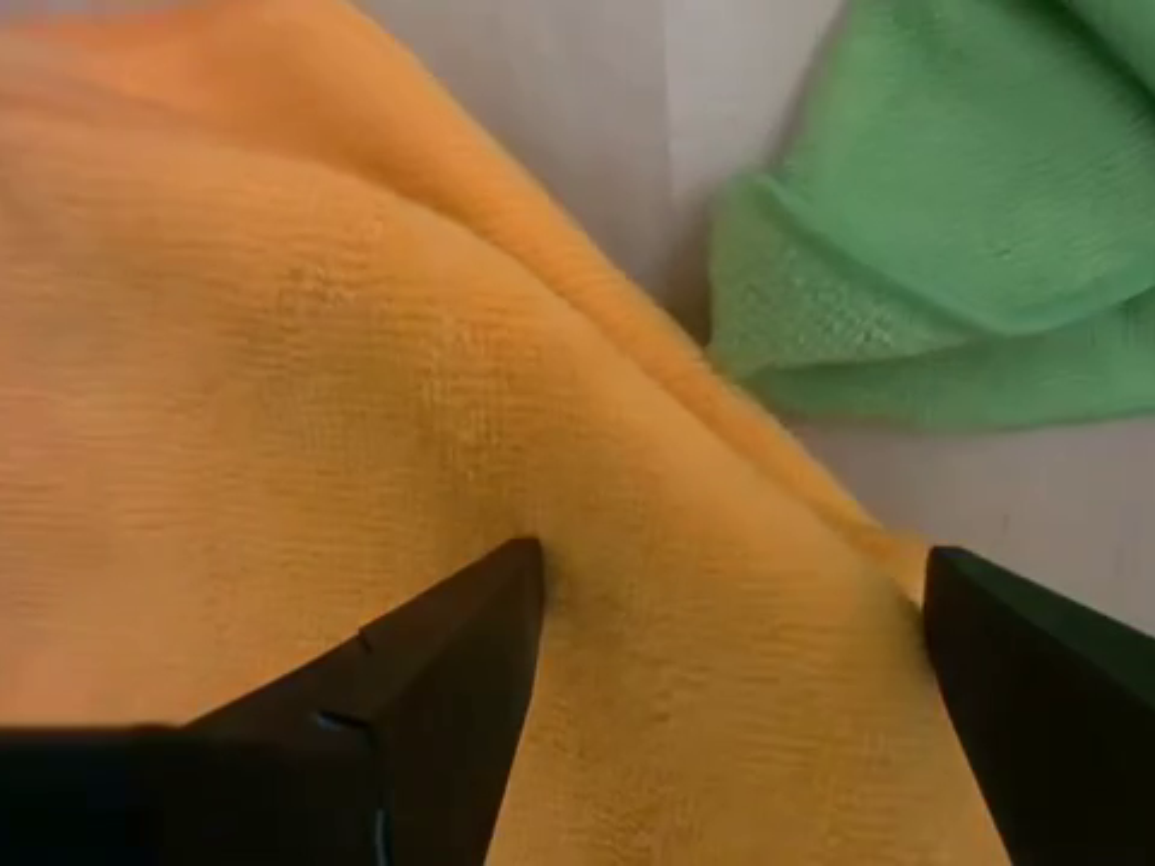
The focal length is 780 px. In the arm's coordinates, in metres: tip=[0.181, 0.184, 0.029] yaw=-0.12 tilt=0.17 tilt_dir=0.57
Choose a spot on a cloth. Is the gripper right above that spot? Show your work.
Cloth: pixel (287, 369)
Going straight down, the gripper lands at: (743, 569)
Error right in the picture: about -0.063 m
Error up in the picture: about 0.028 m
Picture right, in the arm's axes = (cos(yaw), sin(yaw)) = (cos(-0.12), sin(-0.12)) = (0.993, -0.120)
Picture up, in the arm's axes = (-sin(yaw), cos(yaw)) = (0.120, 0.993)
Move = error right * picture right + error up * picture up = -0.063 * (0.993, -0.120) + 0.028 * (0.120, 0.993) = (-0.059, 0.035) m
Goal = tip + move = (0.181, 0.184) + (-0.059, 0.035) = (0.122, 0.219) m
Length of the move = sqrt((-0.059)^2 + 0.035^2) = 0.069 m
Lined up (within 0.02 m)? 0.069 >= 0.02, so no
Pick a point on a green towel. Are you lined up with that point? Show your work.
Green towel: pixel (1084, 224)
Going straight down, the gripper lands at: (743, 569)
Error right in the picture: about 0.052 m
Error up in the picture: about 0.047 m
Picture right, in the arm's axes = (cos(yaw), sin(yaw)) = (cos(-0.12), sin(-0.12)) = (0.993, -0.120)
Picture up, in the arm's axes = (-sin(yaw), cos(yaw)) = (0.120, 0.993)
Move = error right * picture right + error up * picture up = 0.052 * (0.993, -0.120) + 0.047 * (0.120, 0.993) = (0.057, 0.040) m
Goal = tip + move = (0.181, 0.184) + (0.057, 0.040) = (0.238, 0.224) m
Length of the move = sqrt(0.057^2 + 0.040^2) = 0.070 m
Lined up (within 0.02 m)? 0.070 >= 0.02, so no
